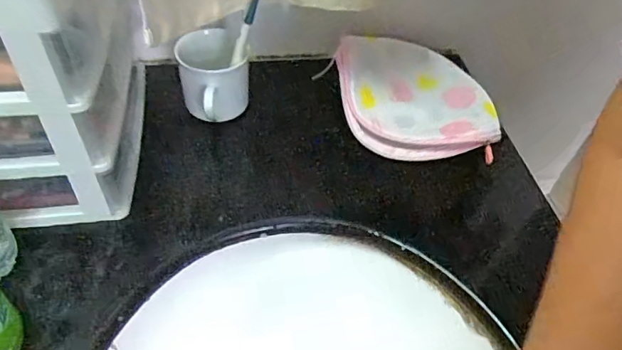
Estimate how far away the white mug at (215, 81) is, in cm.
54.9
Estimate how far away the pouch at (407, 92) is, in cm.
56.9
